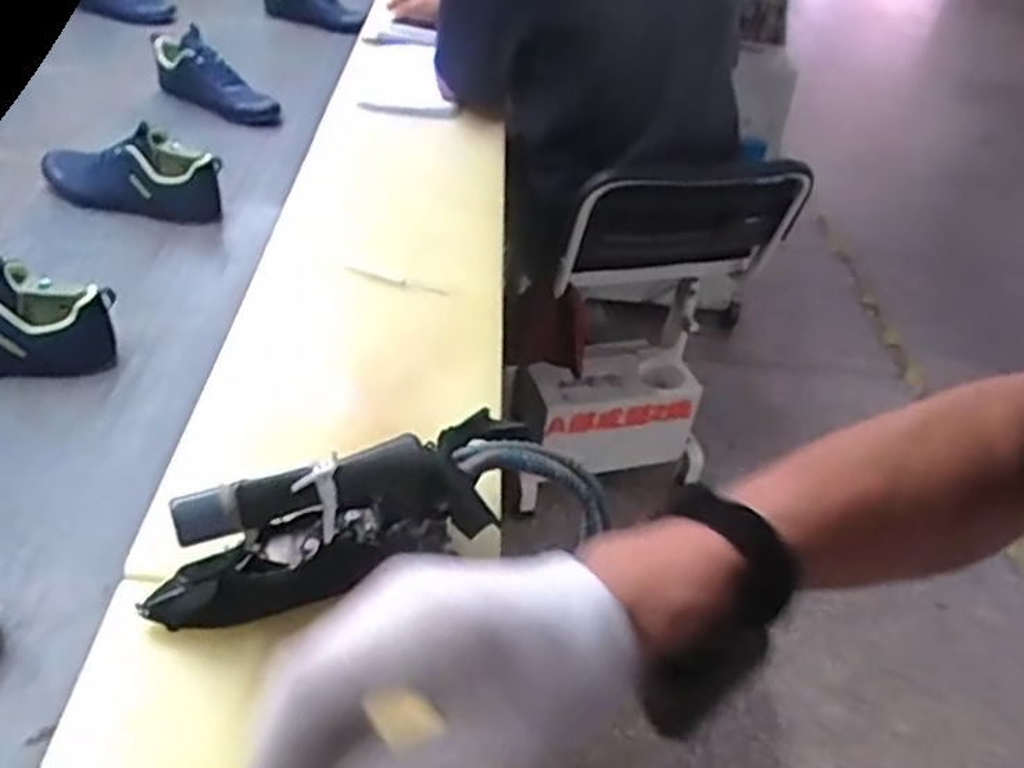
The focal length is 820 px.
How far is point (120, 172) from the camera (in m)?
1.02
